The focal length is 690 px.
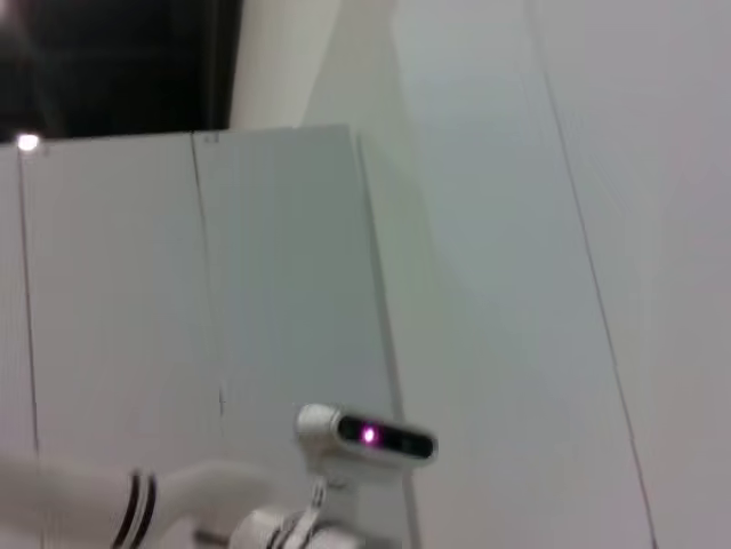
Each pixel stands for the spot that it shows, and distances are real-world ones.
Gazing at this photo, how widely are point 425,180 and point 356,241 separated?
345mm

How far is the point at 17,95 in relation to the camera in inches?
130.01

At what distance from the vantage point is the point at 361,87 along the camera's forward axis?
136.3 centimetres

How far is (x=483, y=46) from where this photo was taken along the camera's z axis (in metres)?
0.884

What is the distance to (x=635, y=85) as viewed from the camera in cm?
63.5

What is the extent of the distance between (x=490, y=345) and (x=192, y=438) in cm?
65.6

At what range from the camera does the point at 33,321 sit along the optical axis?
1289 mm

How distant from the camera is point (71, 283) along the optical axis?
1310 millimetres

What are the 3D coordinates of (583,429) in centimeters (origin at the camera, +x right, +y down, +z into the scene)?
(23.4, 17.0, 77.5)

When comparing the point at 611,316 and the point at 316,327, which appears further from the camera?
the point at 316,327

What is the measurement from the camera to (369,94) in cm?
132.5

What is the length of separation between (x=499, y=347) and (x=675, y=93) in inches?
17.41

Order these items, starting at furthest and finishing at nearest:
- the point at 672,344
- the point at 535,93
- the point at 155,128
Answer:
the point at 155,128 > the point at 535,93 > the point at 672,344

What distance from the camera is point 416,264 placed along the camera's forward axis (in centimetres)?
120.9

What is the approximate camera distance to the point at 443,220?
1.071m

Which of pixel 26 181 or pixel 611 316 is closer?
pixel 611 316

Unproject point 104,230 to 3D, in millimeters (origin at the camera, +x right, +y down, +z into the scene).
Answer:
(-515, -90, 1333)

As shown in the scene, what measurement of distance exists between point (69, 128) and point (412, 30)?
9.612ft

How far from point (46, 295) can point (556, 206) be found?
0.974m

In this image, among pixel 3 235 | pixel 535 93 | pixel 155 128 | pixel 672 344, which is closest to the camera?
pixel 672 344

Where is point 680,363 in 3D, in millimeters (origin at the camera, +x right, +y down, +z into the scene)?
(275, 77, 625)

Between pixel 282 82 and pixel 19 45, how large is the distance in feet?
5.579
